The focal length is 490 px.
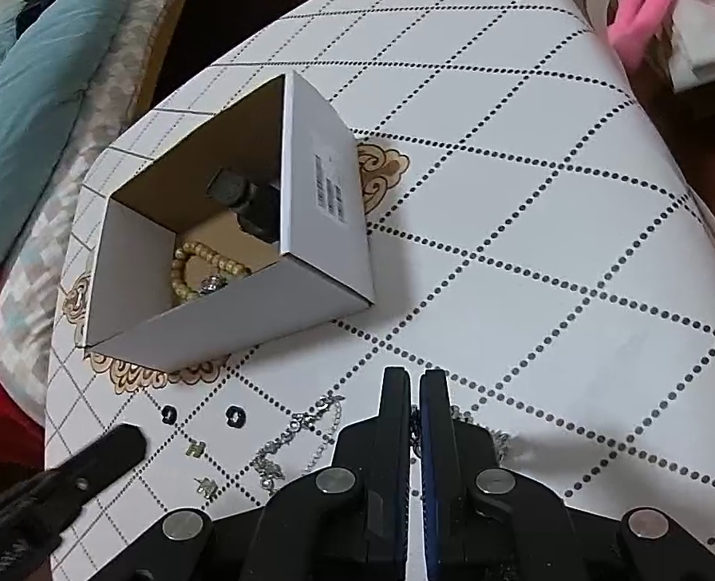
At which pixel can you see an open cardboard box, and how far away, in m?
[321,186], 0.241 m

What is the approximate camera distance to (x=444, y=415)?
0.337ft

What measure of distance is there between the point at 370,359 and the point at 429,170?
108mm

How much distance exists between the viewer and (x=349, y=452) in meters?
0.096

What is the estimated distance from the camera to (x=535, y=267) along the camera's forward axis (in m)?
0.215

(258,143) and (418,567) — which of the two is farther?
(258,143)

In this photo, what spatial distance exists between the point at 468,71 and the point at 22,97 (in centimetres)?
63.6

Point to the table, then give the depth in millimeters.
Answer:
[537, 226], 221 millimeters

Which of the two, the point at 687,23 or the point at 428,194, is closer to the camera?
the point at 428,194

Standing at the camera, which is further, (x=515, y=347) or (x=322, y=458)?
(x=322, y=458)

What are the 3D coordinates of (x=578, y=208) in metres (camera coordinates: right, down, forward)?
(0.102, -0.037, 0.211)

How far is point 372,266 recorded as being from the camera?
0.875 feet

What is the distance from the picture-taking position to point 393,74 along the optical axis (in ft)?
1.012

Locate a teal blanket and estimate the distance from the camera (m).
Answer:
[42, 74], 0.567 m

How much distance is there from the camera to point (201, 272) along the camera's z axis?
34.5cm

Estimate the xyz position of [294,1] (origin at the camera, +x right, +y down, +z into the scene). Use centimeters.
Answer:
(-21.2, -86.7, 130.6)

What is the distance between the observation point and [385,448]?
0.311 feet

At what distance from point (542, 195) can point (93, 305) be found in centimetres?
27.9

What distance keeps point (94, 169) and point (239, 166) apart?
35.9 cm

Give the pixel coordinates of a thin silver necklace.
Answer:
[298, 437]

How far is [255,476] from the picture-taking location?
0.265 metres
